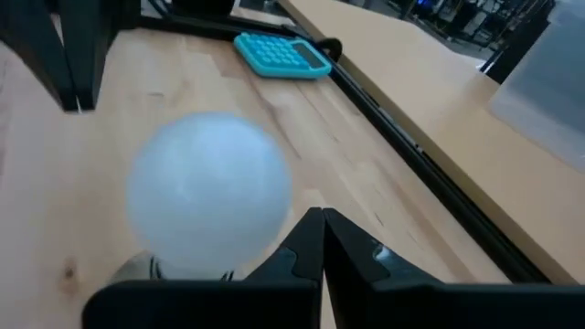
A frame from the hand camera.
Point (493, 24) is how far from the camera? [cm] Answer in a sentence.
The depth is 421.8cm.
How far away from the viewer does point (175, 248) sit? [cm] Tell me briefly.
Roughly 8.9cm.
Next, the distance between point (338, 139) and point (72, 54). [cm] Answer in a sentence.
I get 35.6cm.
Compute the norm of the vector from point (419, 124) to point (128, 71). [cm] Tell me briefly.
approx 46.0cm
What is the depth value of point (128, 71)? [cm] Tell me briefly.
36.5cm or so.
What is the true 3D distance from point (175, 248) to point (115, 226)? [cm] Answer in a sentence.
That's roughly 17.2cm.
